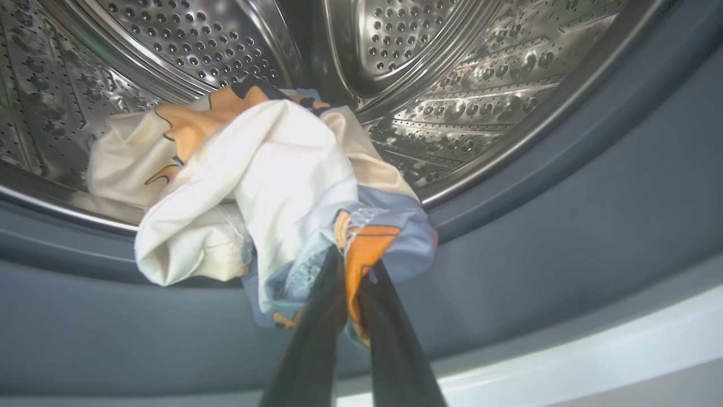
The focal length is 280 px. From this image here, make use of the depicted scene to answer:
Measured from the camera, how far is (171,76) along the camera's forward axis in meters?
0.339

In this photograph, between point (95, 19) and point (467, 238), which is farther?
point (95, 19)

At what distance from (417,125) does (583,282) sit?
286 millimetres

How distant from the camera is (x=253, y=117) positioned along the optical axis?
0.119 metres

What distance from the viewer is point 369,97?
38.0 centimetres

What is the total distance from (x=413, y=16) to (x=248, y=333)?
36.5 cm

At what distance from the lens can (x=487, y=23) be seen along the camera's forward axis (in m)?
0.299

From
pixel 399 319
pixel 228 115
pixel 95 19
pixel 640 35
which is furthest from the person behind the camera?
pixel 95 19

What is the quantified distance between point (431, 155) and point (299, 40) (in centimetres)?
20.8

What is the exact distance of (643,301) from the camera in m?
0.077

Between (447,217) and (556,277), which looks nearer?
(556,277)

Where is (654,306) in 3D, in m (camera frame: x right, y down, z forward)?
(0.084, 0.025, 0.075)

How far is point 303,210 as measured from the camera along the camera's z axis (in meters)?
0.108

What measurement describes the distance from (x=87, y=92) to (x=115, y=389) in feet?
1.019

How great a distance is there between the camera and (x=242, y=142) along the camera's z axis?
11.7 centimetres

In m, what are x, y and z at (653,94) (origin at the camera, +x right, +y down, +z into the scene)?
(0.102, -0.044, 0.090)

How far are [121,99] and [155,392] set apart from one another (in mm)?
327

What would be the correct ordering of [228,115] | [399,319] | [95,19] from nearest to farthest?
[399,319] < [228,115] < [95,19]

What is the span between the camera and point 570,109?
0.119 meters

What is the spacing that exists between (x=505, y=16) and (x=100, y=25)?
1.442 feet

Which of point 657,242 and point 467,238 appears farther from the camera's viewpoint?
point 467,238

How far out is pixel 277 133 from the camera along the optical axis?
12.2cm

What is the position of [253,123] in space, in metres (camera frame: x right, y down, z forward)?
(-0.045, -0.041, 0.118)
